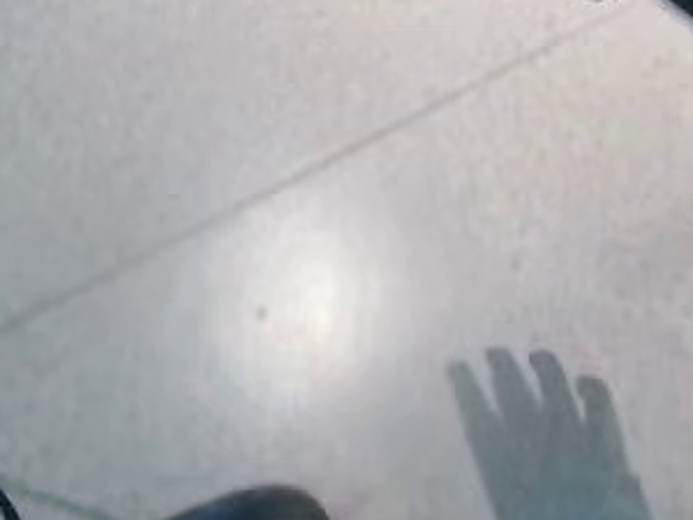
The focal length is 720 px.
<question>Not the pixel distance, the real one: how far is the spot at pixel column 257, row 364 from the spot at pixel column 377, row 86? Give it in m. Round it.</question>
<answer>0.18 m</answer>
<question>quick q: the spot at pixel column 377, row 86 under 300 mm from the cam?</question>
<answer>no</answer>
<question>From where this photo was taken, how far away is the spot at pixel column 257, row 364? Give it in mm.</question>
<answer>410 mm</answer>
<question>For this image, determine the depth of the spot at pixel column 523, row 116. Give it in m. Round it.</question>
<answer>0.42 m</answer>
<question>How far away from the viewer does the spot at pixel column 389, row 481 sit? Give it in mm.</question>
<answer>374 mm</answer>
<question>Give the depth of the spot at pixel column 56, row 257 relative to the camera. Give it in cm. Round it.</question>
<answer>45 cm</answer>
